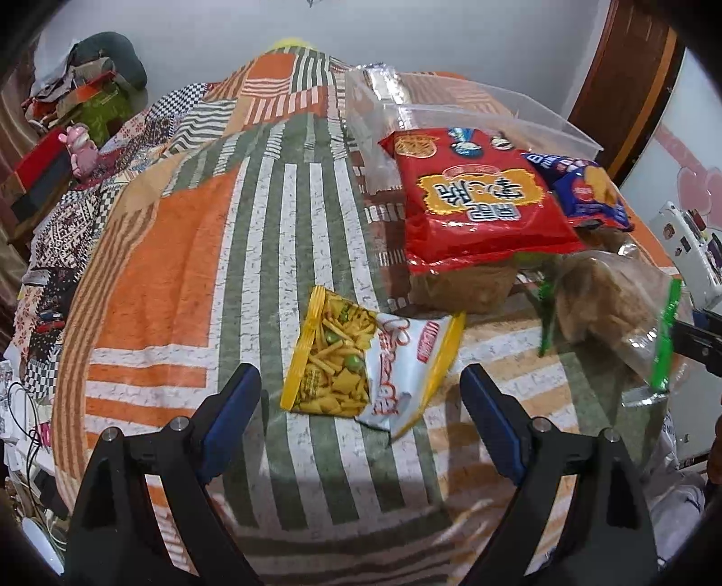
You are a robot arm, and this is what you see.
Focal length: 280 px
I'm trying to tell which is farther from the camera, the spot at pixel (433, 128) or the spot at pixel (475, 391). the spot at pixel (433, 128)
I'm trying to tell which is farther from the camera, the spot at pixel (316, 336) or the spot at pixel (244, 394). the spot at pixel (316, 336)
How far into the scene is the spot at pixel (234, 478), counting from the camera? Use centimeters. 10.0 cm
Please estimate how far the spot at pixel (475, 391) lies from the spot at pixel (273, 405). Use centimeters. 9.5 cm
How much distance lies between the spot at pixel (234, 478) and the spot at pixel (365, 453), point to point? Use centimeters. 6.6 cm
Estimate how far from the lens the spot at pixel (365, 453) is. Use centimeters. 11.4 cm
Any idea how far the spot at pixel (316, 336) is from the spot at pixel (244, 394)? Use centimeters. 4.8 cm
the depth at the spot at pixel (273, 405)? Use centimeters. 12.6 cm
